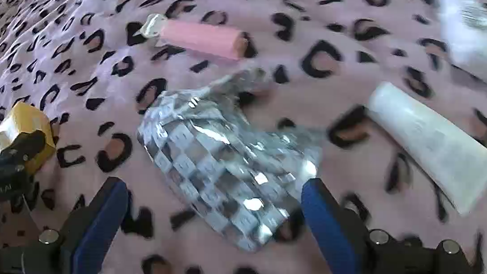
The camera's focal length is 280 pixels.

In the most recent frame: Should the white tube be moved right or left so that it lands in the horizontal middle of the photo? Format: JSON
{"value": "left"}
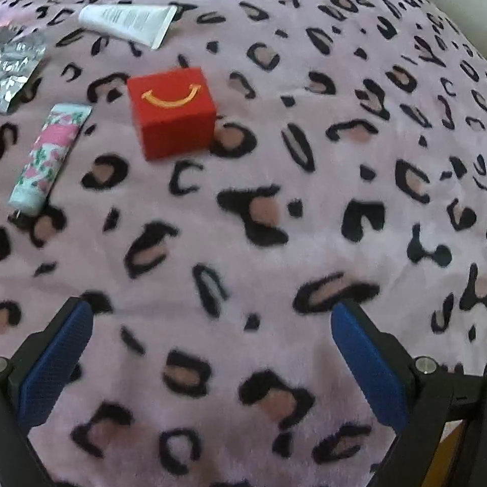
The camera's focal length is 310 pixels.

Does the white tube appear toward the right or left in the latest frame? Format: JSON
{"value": "left"}
